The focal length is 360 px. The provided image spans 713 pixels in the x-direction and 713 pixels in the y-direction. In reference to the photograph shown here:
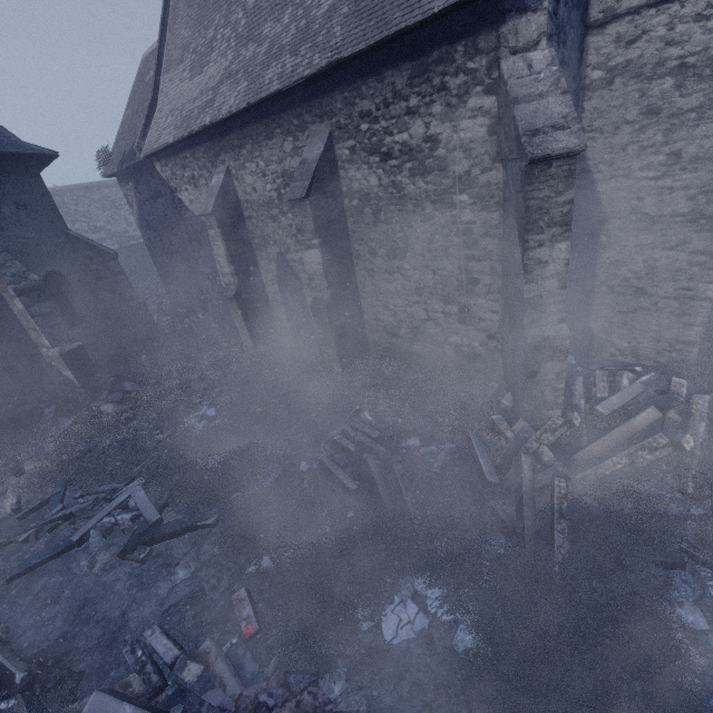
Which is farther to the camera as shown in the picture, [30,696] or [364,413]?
[364,413]

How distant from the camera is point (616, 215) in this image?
285 inches

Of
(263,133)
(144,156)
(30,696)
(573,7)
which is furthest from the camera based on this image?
(144,156)

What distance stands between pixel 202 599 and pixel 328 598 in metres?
1.89

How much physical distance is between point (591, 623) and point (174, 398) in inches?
395

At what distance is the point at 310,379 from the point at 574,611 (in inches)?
286

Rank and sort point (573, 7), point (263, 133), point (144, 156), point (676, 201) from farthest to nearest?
point (144, 156) > point (263, 133) > point (676, 201) > point (573, 7)

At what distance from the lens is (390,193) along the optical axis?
755 cm

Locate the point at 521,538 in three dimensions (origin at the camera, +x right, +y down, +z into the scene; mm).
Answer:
(2219, 2443, 4781)

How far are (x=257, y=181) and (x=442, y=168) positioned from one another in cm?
572

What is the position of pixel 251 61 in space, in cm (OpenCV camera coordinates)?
(-257, -718, 869)

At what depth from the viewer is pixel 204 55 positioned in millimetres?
10656

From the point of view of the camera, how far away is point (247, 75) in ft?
28.3

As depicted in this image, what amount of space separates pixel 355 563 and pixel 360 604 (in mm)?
591

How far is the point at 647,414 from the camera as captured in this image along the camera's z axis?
5.85m

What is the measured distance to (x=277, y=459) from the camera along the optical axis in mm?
7574

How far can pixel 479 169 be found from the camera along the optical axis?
20.4 feet

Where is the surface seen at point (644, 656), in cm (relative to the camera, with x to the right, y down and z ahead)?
(290, 302, 359)

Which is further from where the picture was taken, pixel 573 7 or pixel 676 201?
pixel 676 201

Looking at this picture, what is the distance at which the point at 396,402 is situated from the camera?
7961 millimetres

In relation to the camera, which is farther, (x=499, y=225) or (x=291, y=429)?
(x=291, y=429)

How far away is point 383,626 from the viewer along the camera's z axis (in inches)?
173

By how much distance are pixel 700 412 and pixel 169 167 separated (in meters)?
16.0
